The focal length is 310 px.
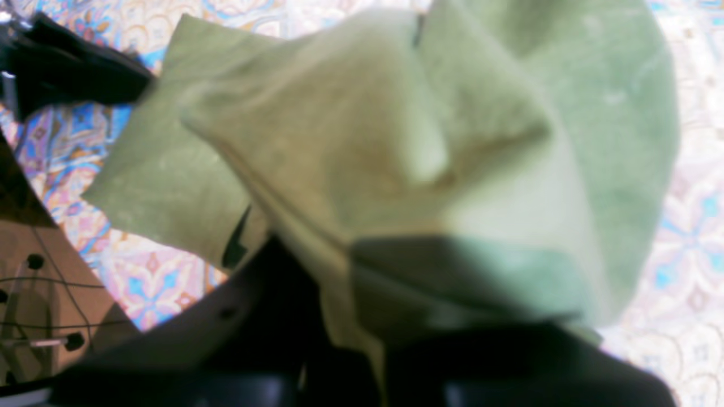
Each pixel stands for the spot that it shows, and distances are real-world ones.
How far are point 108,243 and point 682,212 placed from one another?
405 millimetres

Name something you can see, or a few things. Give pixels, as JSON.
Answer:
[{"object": "t-shirt", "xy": [395, 141]}]

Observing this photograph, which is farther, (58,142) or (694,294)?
(58,142)

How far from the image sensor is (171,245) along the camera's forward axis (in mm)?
233

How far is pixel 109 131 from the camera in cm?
27.5

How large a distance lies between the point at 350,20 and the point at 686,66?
208mm

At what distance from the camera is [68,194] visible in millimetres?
281

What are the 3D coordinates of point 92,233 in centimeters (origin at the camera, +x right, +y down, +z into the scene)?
(-23.6, 2.6, 26.9)

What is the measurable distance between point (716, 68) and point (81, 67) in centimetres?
41.8

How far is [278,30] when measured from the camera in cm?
24.4

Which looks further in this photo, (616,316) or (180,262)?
(180,262)

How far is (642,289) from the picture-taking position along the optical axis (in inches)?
6.51

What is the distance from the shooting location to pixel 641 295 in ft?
0.543

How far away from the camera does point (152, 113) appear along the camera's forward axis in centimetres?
23.4

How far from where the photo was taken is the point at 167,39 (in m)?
0.269

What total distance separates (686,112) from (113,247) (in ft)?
1.359

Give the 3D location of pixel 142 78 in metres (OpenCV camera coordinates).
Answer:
(-0.167, -0.096, 0.234)
